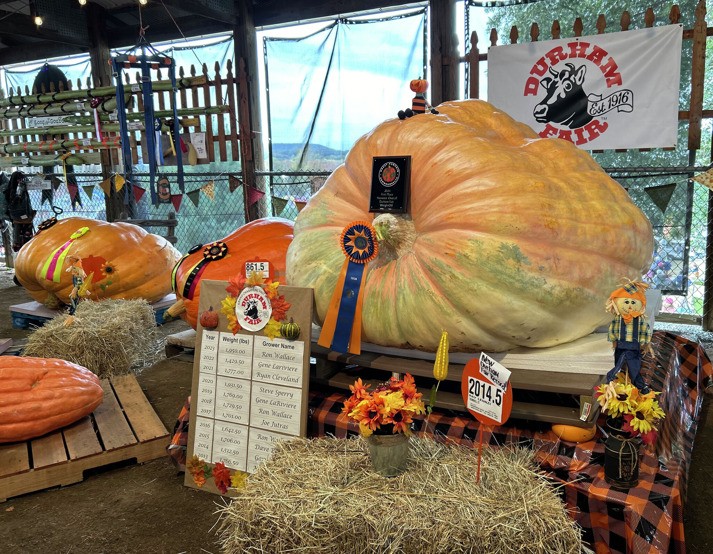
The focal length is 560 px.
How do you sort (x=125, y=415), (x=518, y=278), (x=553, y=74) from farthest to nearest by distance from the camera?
1. (x=553, y=74)
2. (x=125, y=415)
3. (x=518, y=278)

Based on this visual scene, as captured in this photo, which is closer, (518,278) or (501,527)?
(501,527)

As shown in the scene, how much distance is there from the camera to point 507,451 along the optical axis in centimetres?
174

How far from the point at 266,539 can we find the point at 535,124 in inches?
161

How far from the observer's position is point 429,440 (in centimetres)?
178

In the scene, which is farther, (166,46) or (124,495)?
(166,46)

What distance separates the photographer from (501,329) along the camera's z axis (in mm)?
2008

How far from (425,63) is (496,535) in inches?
188

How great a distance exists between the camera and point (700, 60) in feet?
13.4

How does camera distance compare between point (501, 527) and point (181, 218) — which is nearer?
point (501, 527)

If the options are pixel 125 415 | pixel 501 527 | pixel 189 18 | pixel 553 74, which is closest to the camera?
pixel 501 527

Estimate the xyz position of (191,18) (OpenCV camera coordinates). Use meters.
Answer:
(-2.02, -3.16, 6.82)

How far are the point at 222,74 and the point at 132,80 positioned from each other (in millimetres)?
1844

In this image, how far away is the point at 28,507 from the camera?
88.7 inches

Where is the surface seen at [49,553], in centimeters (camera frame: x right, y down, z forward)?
(-107, 97, 195)

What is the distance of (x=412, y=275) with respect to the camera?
2045mm

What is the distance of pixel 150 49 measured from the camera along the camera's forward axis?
16.5ft

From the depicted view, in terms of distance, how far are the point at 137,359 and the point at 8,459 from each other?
1.43m

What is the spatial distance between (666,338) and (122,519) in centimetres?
266

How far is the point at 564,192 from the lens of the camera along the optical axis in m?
2.02

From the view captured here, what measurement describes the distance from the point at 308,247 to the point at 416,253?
0.50 m

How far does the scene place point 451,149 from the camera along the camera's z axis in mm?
2074

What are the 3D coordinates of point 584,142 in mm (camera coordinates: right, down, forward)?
(1814, -1073, 4441)
